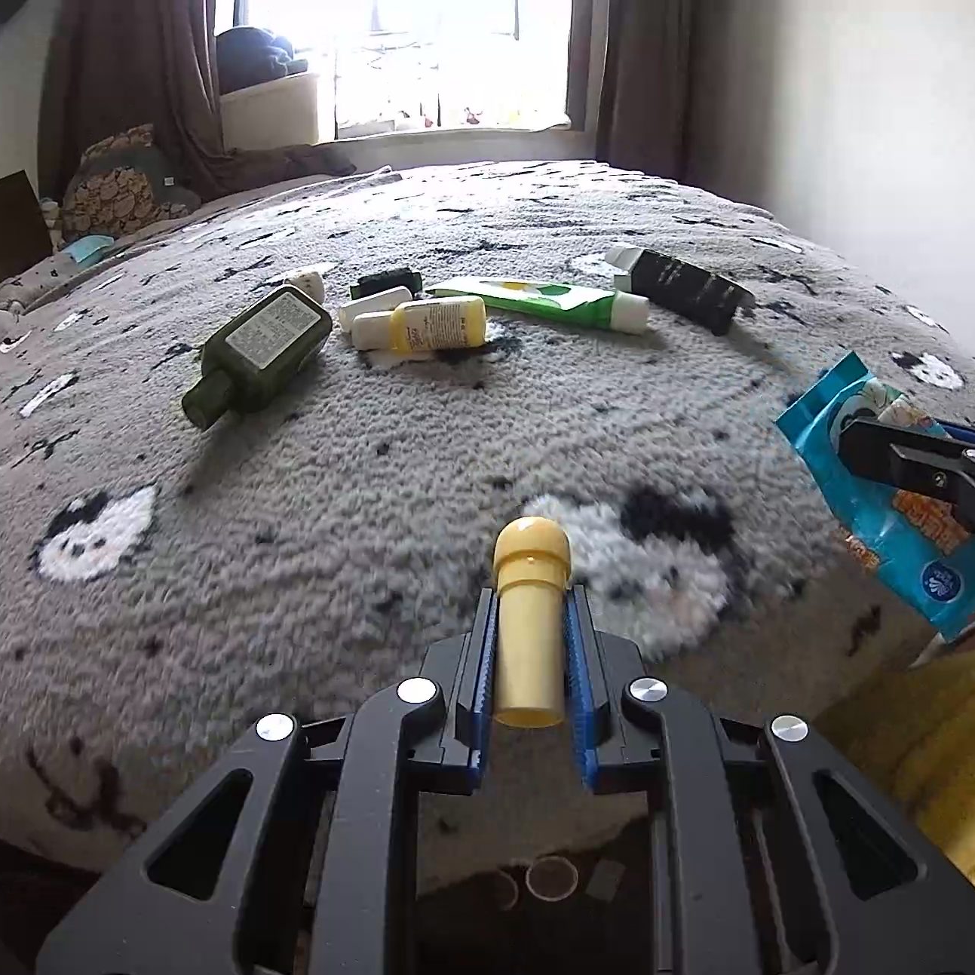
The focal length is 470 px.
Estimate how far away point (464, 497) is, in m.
0.18
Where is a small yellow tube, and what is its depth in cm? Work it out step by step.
Location: (531, 549)
Opposite edges: (498, 622), (562, 622)
Size in pixels = 562 − 498 = 64 px
Real size ≈ 1.5 cm
Distance = focal length × real size ÷ size in pixels = 470 × 1.5 ÷ 64 = 11.0 cm
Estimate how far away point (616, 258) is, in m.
0.35
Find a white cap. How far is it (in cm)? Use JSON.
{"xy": [627, 318], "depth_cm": 28.6}
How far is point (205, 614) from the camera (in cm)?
13.8
